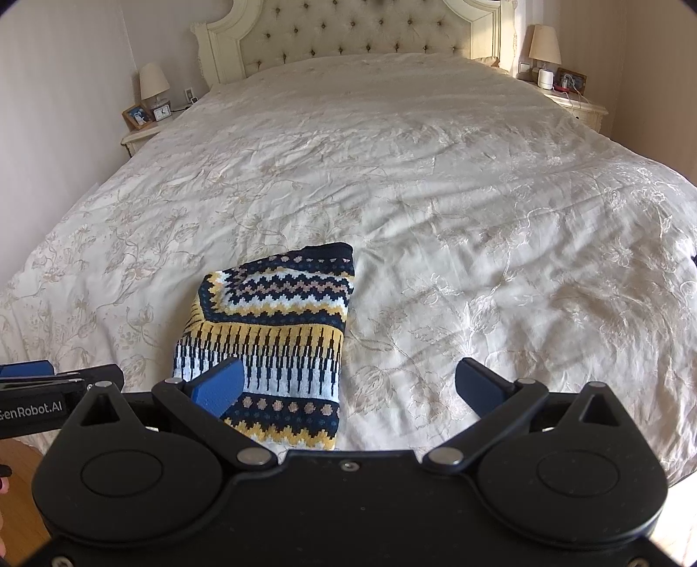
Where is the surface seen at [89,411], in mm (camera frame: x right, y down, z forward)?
(-70, 33, 60)

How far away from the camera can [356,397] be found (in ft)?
1.056

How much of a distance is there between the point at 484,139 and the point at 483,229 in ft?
1.323

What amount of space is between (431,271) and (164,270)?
0.445 m

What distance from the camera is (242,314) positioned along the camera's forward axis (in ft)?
1.223

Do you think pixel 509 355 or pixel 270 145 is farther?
pixel 270 145

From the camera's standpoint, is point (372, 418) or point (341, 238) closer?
point (372, 418)

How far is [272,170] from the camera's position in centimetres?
71.2

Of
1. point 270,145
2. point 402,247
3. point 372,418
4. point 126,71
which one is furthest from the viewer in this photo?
point 126,71

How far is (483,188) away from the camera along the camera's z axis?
0.560 m

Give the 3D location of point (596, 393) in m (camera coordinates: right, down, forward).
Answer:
(0.070, 0.030, 0.070)

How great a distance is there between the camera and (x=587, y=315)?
1.101ft

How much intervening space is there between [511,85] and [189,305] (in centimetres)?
134.8

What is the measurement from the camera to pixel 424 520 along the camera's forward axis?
41 mm

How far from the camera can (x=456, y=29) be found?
114.5cm

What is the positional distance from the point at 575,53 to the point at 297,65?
1.494 m

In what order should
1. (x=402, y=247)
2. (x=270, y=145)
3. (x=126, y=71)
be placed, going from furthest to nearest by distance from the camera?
(x=126, y=71) → (x=270, y=145) → (x=402, y=247)

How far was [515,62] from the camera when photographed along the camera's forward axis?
1.210 meters

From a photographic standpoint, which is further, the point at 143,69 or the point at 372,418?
the point at 143,69

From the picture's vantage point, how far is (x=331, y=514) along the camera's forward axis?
0.043 meters

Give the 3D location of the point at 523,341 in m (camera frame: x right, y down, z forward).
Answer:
(0.199, 0.064, 0.338)

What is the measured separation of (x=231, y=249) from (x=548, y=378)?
49.9cm

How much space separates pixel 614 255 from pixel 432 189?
0.347 m
